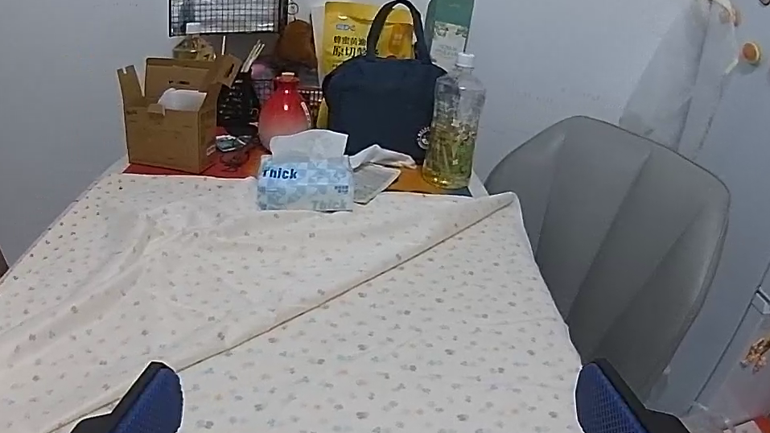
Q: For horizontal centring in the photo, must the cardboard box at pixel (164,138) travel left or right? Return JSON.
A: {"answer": "right"}
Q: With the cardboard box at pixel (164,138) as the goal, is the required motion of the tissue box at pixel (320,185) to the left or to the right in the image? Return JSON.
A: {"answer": "left"}
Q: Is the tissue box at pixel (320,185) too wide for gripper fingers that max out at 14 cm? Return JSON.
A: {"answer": false}
